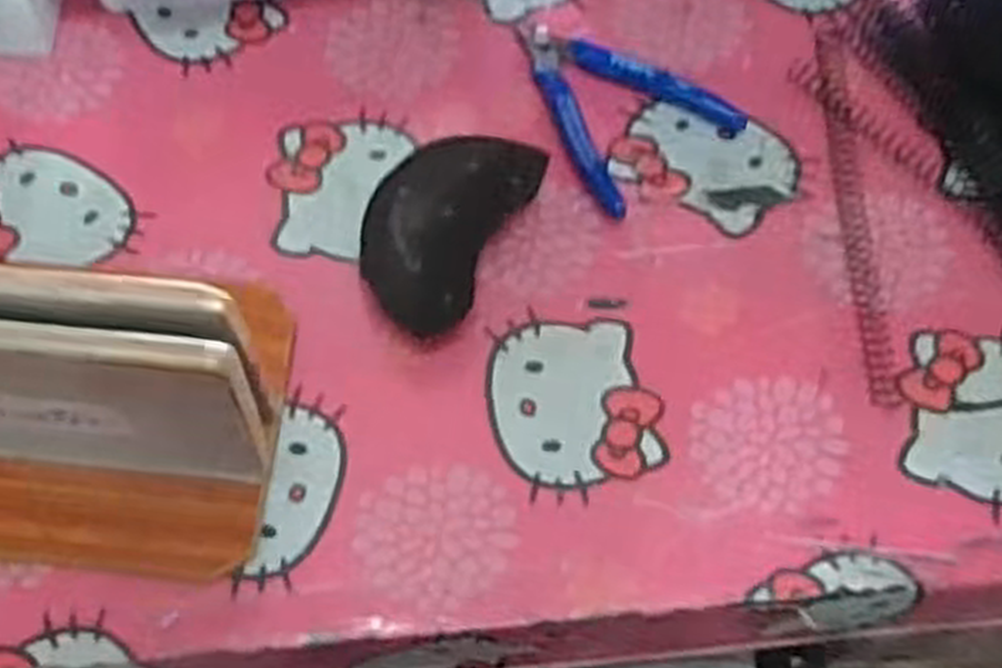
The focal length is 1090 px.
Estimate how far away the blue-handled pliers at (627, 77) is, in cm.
53.9
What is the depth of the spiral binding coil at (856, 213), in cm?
51.6
